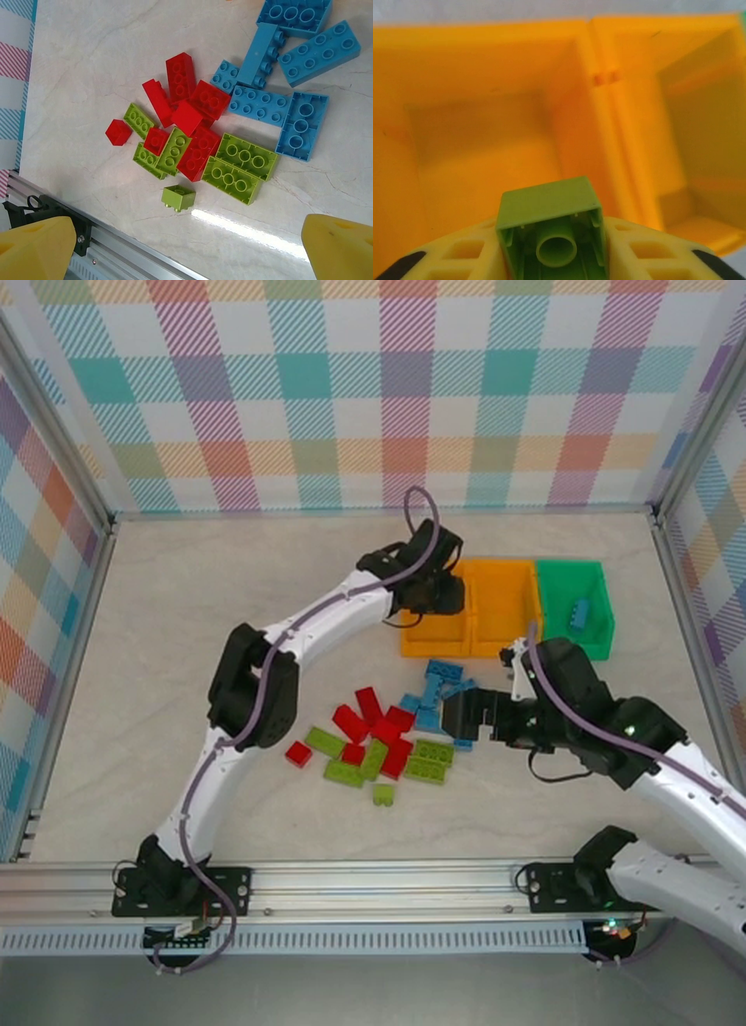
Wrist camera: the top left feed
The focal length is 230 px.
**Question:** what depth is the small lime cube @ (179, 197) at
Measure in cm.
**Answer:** Close to 28.4 centimetres.

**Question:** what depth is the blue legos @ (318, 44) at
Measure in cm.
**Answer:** Close to 21.3 centimetres.

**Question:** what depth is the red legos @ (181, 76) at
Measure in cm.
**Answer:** Close to 30.5 centimetres.

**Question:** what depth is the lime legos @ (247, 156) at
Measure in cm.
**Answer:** Close to 25.8 centimetres.

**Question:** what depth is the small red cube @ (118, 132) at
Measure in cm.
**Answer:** Close to 36.7 centimetres.

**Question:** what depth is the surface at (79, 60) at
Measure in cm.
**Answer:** Close to 48.2 centimetres.

